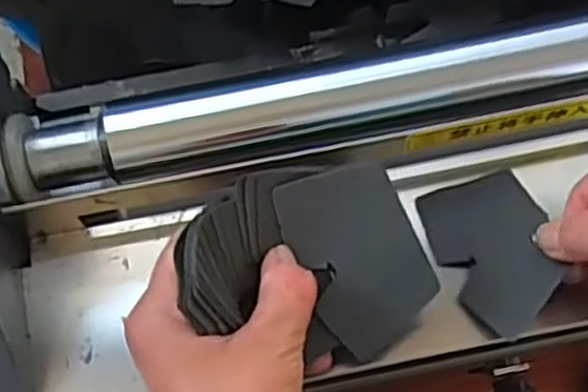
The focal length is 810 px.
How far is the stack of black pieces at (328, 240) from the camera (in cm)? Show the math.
Opposite edges: (174, 264), (431, 265)
Actual size ≈ 10.9 cm
Size in the image = √((431 - 174)² + (265 - 264)²) = 257 px
Depth = focal length × actual size / size in the image = 810 × 10.9 / 257 = 34.4 cm
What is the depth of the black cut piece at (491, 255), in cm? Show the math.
Opposite edges: (470, 181), (524, 333)
Actual size ≈ 7.8 cm
Size in the image = √((524 - 470)² + (333 - 181)²) = 161 px
Depth = focal length × actual size / size in the image = 810 × 7.8 / 161 = 39.2 cm
